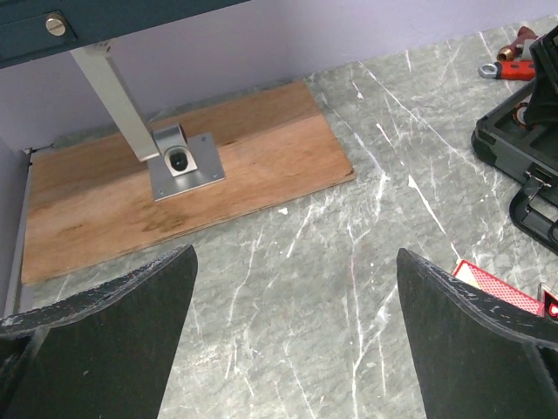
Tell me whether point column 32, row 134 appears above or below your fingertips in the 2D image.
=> Above.
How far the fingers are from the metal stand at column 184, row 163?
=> 39.5 cm.
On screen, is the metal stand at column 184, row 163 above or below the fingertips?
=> Above.
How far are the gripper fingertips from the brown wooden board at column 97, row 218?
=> 44.6 cm.
